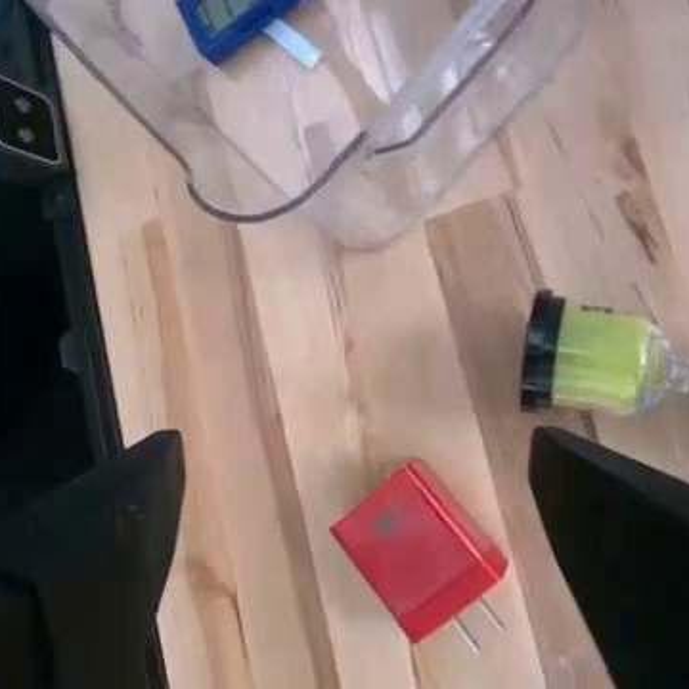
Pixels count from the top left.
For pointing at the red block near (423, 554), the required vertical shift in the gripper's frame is down.
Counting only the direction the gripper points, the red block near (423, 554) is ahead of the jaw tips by 0.095 m.
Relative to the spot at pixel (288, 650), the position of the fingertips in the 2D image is higher.
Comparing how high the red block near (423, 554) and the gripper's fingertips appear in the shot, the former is lower.
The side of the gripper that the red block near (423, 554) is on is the right.
